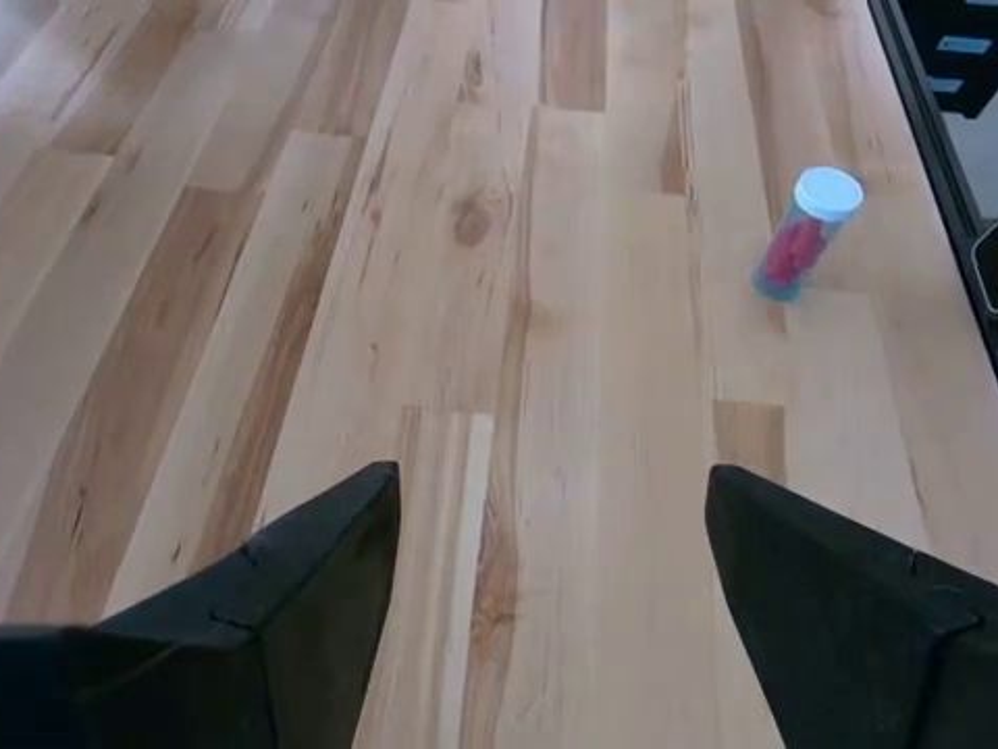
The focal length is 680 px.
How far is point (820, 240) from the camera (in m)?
0.292
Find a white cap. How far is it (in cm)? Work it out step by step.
Location: (826, 194)
Opposite edges: (798, 179), (858, 208)
Apparent size = sqrt((858 - 798)^2 + (208 - 179)^2) = 67 px
Actual size ≈ 2.7 cm
Depth = focal length * actual size / apparent size = 680 * 2.7 / 67 = 27.4 cm
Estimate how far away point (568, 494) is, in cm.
27.2
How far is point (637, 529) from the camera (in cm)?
26.5
